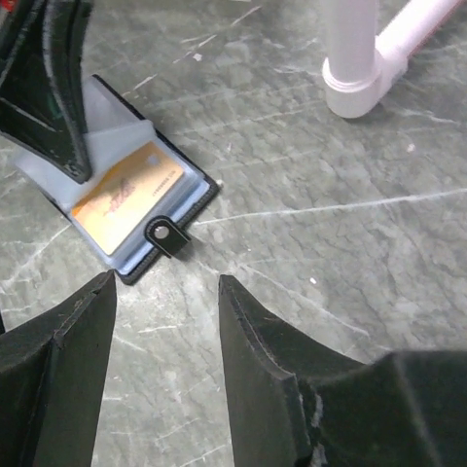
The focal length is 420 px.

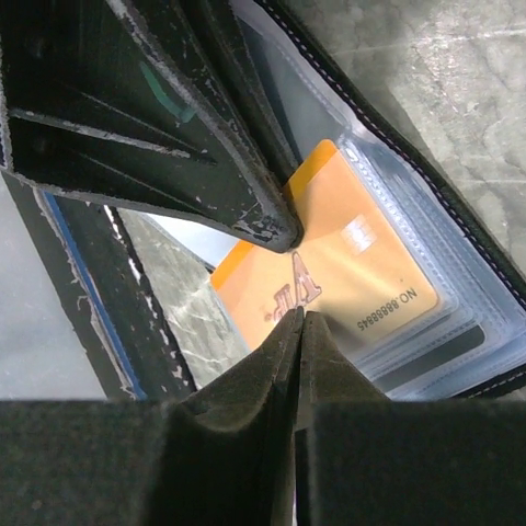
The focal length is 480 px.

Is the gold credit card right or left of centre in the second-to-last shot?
left

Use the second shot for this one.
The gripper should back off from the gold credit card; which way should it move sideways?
left

